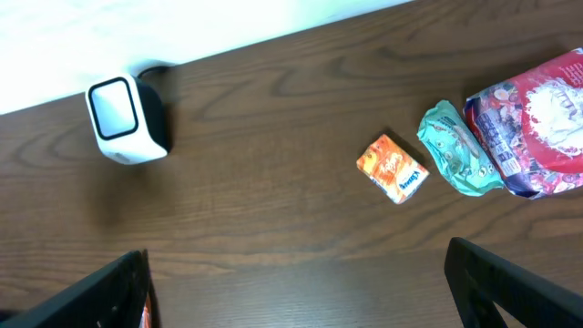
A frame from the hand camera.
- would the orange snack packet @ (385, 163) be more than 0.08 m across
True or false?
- false
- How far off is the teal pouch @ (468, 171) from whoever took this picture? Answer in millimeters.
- 328 mm
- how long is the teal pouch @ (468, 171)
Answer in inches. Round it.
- 4 in
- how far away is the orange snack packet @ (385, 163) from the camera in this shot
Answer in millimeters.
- 363 mm
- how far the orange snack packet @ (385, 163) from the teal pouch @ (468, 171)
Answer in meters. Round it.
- 0.09 m
